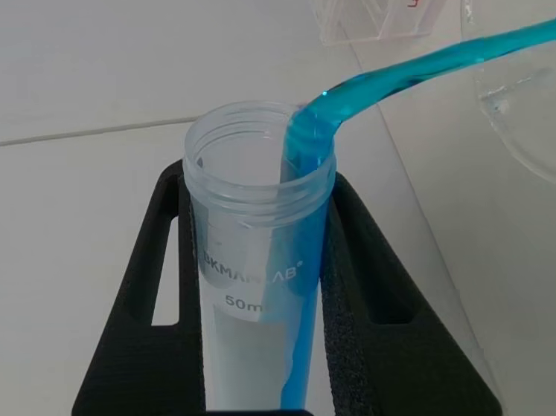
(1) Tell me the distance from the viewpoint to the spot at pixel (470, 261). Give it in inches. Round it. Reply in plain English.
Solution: About 15 inches.
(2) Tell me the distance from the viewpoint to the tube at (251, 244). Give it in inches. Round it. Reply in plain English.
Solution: About 4 inches.
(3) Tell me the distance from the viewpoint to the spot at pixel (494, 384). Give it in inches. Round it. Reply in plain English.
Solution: About 14 inches.
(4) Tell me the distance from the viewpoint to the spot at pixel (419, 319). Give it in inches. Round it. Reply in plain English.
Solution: About 3 inches.
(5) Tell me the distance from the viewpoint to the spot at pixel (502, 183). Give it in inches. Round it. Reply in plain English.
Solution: About 13 inches.
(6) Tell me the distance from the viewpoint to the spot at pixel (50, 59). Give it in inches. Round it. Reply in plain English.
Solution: About 17 inches.
